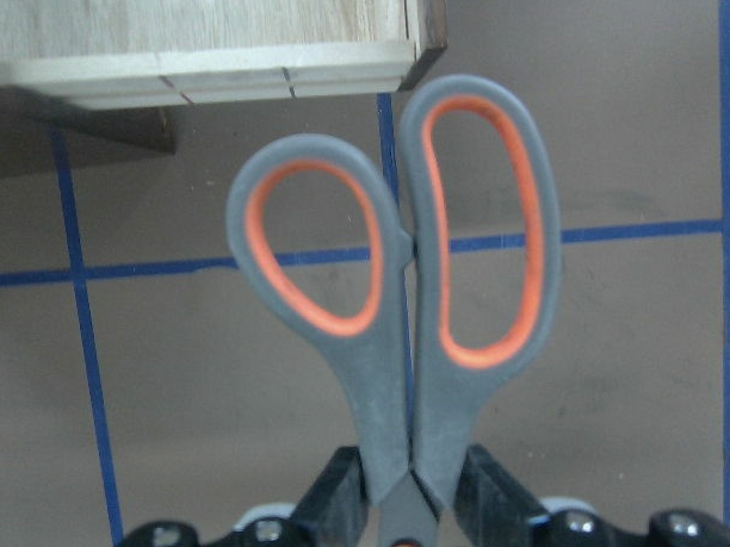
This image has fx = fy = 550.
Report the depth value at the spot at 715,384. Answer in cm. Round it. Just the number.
41
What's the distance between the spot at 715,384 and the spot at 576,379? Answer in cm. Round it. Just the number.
10
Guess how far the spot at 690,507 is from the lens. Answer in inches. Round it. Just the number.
17
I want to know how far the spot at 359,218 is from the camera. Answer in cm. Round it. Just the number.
40
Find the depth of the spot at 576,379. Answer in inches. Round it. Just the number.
16
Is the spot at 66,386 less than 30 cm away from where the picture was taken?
no
